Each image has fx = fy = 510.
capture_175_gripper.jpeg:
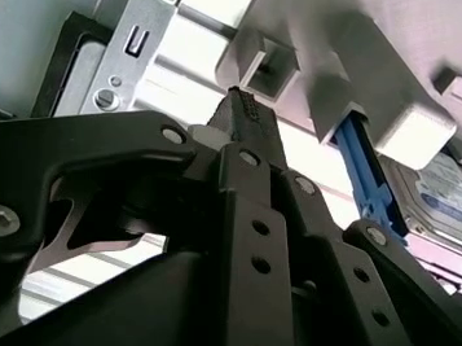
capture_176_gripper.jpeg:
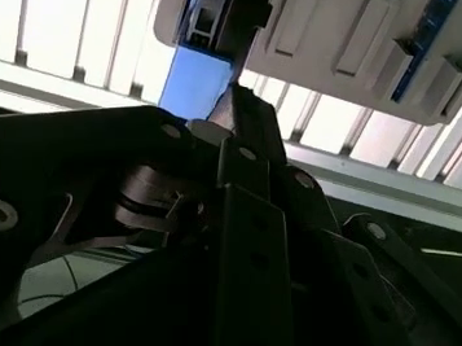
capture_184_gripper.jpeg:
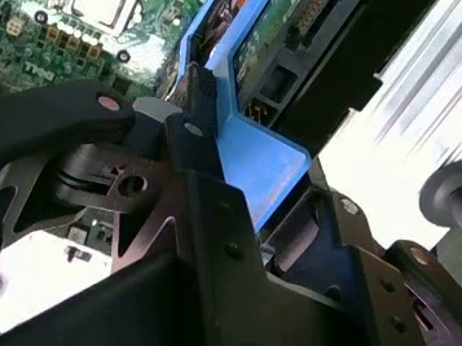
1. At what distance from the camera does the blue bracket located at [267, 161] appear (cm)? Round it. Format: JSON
{"answer_cm": 13}
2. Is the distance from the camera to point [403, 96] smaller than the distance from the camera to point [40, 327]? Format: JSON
{"answer": false}
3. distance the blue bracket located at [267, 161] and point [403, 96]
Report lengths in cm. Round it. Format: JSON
{"answer_cm": 39}
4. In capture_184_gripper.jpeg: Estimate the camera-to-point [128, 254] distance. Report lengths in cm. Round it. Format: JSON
{"answer_cm": 10}
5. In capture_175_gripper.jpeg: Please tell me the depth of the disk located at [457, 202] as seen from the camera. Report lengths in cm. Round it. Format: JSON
{"answer_cm": 30}
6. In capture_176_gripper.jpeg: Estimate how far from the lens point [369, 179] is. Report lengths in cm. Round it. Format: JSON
{"answer_cm": 40}
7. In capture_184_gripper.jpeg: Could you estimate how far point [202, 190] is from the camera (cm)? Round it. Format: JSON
{"answer_cm": 9}
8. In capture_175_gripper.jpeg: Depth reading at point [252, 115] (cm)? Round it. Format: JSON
{"answer_cm": 15}
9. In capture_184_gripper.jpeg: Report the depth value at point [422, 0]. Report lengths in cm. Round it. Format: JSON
{"answer_cm": 11}
